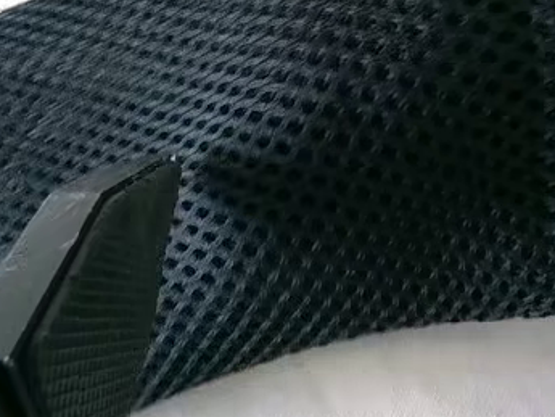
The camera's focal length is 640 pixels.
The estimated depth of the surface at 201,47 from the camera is 4 inches.
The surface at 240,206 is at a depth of 4 inches.
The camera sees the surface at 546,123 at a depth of 3 inches.
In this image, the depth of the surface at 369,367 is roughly 5 inches.
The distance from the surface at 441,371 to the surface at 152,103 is 3 inches.
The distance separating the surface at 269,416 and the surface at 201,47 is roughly 3 inches.
